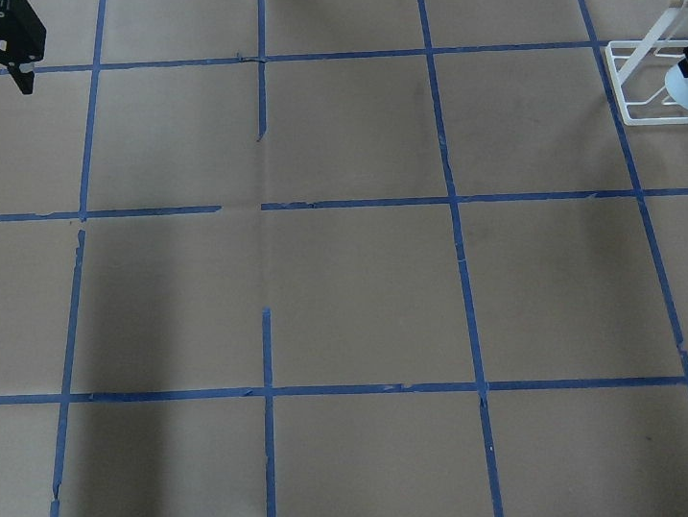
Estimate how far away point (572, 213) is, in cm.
85.8
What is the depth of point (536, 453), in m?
0.743
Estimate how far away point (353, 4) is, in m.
1.014
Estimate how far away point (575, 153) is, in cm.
89.5
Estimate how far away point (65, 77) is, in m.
0.990
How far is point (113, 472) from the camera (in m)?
0.758
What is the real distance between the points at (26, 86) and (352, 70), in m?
0.545
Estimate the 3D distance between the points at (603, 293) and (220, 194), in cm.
49.1
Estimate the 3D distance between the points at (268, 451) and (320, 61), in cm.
54.4
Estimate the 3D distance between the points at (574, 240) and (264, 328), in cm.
40.4
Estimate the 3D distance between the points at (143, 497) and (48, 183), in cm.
42.5
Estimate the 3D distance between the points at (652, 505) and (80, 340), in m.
0.669
